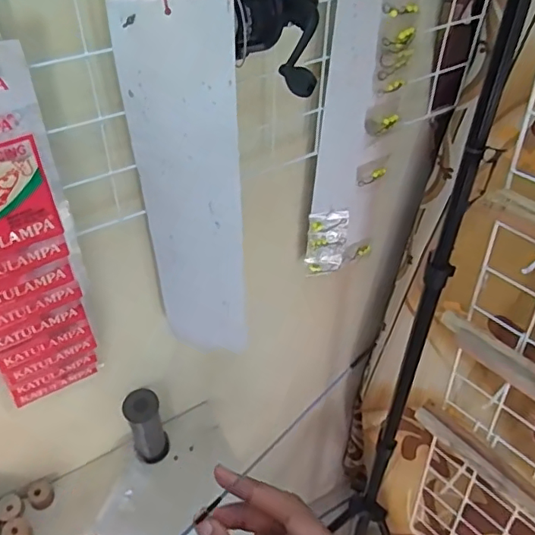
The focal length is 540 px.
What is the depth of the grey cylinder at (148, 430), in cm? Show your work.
Opposite edges: (135, 389), (158, 461)
Real span ≈ 10.7 cm
Span in pixels = √((158 − 135)² + (461 − 389)²) = 76 px
Distance from the camera = focal length × real span / span in pixels = 540 × 10.7 / 76 = 76.0 cm
